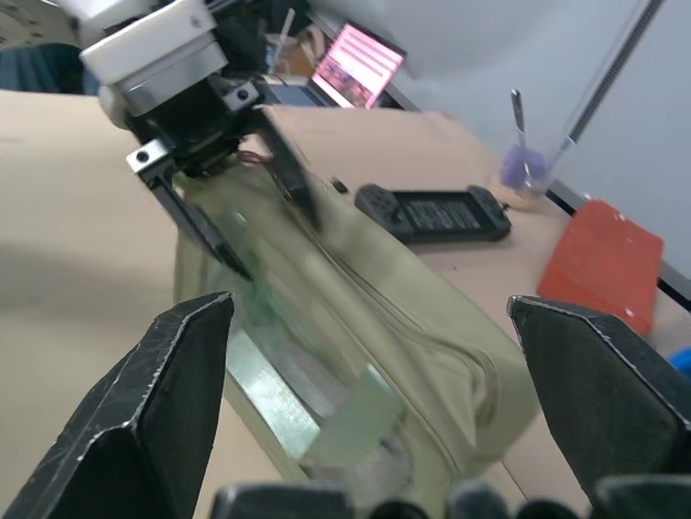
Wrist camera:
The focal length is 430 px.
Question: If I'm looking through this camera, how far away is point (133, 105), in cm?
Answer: 19.1cm from the camera.

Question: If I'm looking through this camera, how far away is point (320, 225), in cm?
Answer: 22.9cm from the camera.

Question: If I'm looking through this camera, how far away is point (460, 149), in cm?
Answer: 78.1cm from the camera.

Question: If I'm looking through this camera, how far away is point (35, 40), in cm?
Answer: 24.3cm from the camera.

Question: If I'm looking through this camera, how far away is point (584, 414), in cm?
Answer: 7.5cm from the camera.

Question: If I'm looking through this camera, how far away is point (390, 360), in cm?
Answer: 19.0cm from the camera.

